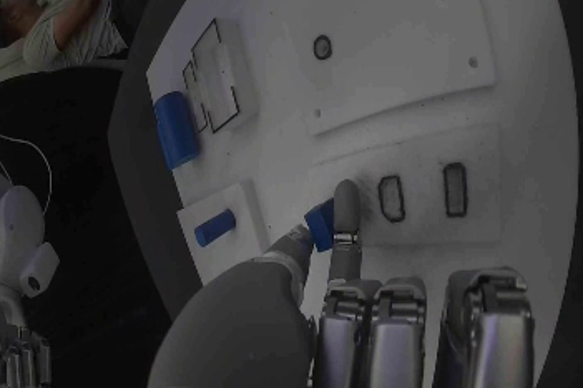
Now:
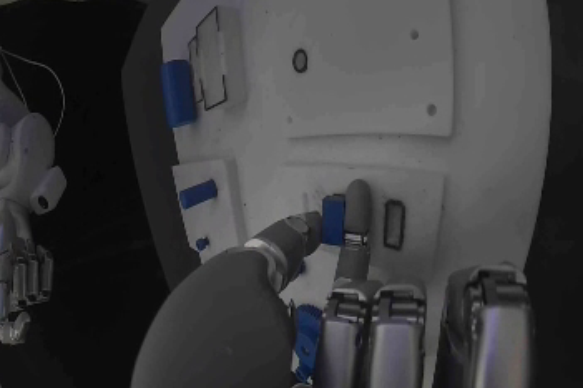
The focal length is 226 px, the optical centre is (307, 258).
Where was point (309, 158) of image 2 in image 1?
[345, 150]
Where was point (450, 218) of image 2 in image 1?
[506, 167]
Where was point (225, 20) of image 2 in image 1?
[225, 32]
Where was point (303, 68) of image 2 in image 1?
[326, 54]
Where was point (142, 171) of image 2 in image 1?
[141, 231]
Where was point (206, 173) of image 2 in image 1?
[220, 204]
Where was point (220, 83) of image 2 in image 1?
[227, 99]
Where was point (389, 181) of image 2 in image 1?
[442, 145]
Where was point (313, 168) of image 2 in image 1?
[354, 157]
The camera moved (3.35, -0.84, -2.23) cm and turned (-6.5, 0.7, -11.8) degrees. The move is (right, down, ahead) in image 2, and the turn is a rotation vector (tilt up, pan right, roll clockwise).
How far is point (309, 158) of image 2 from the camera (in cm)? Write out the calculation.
Same point in image 1: (345, 150)
Lens distortion: too large to triangulate
Estimated depth ≈ 15.4 cm
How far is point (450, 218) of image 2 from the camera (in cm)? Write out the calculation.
Same point in image 1: (506, 167)
Lens distortion: too large to triangulate
Estimated depth ≈ 10.9 cm
